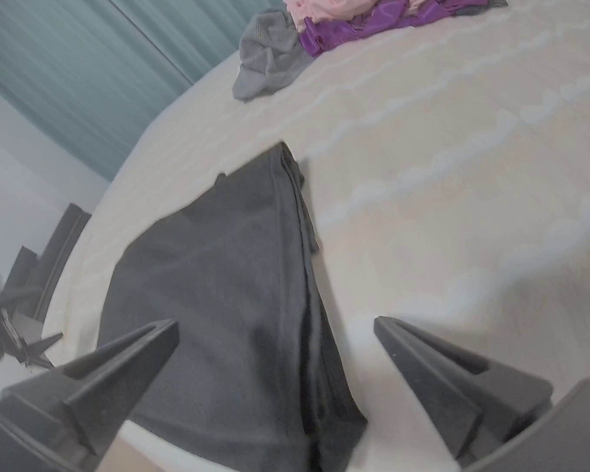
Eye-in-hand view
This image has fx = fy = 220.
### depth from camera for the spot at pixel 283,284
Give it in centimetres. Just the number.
13.1

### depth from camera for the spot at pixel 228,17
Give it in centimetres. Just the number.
95.4

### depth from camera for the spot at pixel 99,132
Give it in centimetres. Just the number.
148.5

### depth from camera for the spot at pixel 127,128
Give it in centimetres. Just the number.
151.6

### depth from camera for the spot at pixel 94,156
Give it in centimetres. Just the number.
171.3

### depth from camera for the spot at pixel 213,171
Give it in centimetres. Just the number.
27.8

